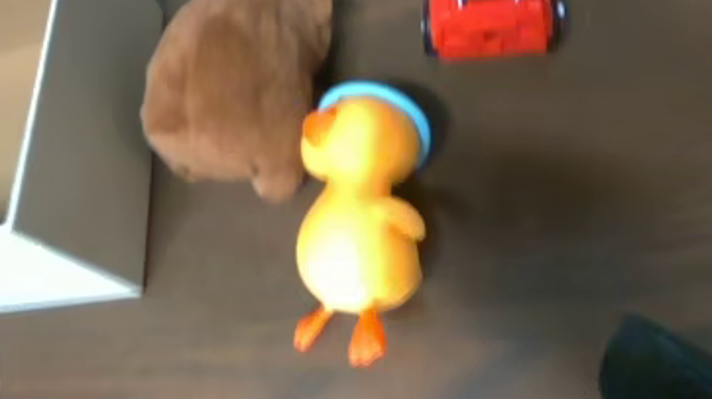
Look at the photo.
Which way is the blue cap at (356, 89) from the gripper, left or right?
Right.
Describe the move, relative to the hand, that would put the fingertips at the red truck at (492, 6). A rough figure will do.
Right: 9 cm; up: 0 cm; forward: 20 cm.
To grab the brown plush at (242, 48), do I steer left or right?
Left.
How much further along its pointing direction must the tool tip go to reach the level of the blue cap at (356, 89)? A rough figure will do.
20 cm.
